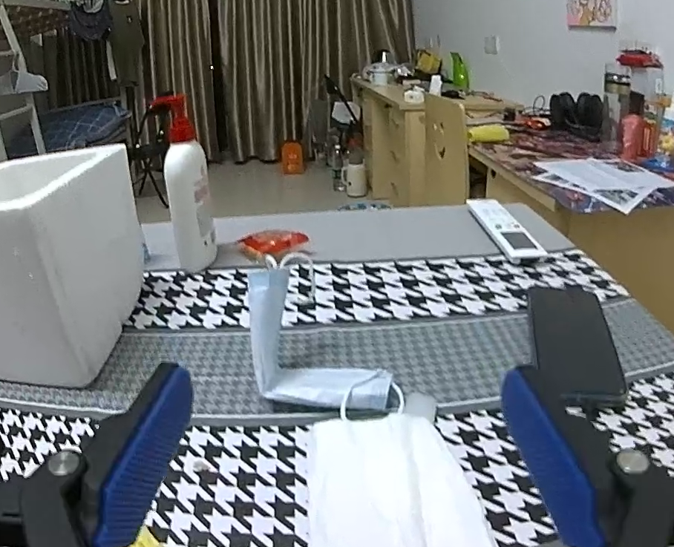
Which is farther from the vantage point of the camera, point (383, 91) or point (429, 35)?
point (429, 35)

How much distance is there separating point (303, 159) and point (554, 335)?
3341 millimetres

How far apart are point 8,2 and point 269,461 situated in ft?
8.485

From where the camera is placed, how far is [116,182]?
390 mm

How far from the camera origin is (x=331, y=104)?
10.802 feet

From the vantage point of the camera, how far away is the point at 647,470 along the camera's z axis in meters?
0.066

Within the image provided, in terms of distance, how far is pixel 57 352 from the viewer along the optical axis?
1.019 ft

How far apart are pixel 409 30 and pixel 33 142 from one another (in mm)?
3177

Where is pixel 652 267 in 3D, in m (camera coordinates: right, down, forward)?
(0.671, -0.003, 0.802)

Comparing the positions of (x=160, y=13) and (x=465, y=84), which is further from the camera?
(x=160, y=13)

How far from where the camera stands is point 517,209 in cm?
66.2

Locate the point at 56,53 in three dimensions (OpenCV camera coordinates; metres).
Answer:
(-2.594, -1.966, 3.243)

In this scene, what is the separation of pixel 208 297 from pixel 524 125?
3.925 ft

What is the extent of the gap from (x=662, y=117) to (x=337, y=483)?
3.891ft

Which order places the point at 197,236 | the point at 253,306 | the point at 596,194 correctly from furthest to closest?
the point at 596,194 > the point at 197,236 > the point at 253,306

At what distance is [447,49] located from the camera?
2734 mm

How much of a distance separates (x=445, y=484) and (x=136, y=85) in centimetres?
403.3

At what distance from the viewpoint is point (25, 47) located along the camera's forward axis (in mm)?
2957

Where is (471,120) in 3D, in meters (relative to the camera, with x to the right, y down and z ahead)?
(0.421, -0.474, 1.324)

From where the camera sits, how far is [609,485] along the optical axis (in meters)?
0.066

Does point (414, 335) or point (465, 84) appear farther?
point (465, 84)

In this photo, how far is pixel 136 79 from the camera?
3.359 meters

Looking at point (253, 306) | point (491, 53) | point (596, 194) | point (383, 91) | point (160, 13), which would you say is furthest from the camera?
point (160, 13)
